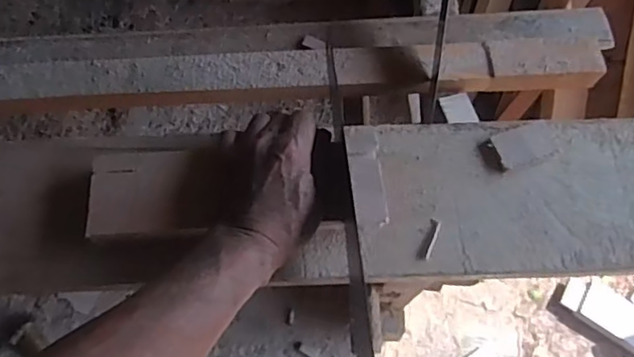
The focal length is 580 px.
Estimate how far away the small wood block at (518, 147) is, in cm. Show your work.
Opposite edges: (483, 159), (551, 138)
True size ≈ 6.6 cm
Size in pixels = √((551 − 483)² + (159 − 138)²) = 71 px
Distance from the camera = focal length × true size / size in pixels = 580 × 6.6 / 71 = 53.9 cm
